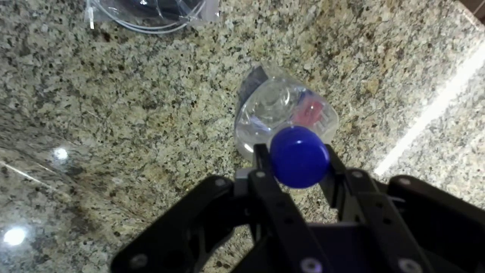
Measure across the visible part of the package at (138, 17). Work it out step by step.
Physical span ≈ 17.1 cm
Edge pixels: (85, 17), (218, 17)
Span in pixels = 218 − 85 = 133 px
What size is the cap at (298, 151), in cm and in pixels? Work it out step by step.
Physical span ≈ 3.4 cm
Edge pixels: (293, 126), (306, 187)
Span in pixels = √((306 − 293)² + (187 − 126)²) = 62 px
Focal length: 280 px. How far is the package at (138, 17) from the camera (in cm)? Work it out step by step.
Depth = focal length × physical span / span in pixels = 280 × 17.1 / 133 = 36.0 cm
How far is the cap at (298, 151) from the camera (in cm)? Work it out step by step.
Depth = focal length × physical span / span in pixels = 280 × 3.4 / 62 = 15.4 cm
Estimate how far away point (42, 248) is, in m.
0.316
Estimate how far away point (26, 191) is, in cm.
29.6
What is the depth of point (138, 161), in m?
0.416
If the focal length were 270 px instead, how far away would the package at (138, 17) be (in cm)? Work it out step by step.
Depth = focal length × physical span / span in pixels = 270 × 17.1 / 133 = 34.7 cm
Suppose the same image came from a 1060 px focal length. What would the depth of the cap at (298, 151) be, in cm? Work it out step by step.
Depth = focal length × physical span / span in pixels = 1060 × 3.4 / 62 = 58.1 cm
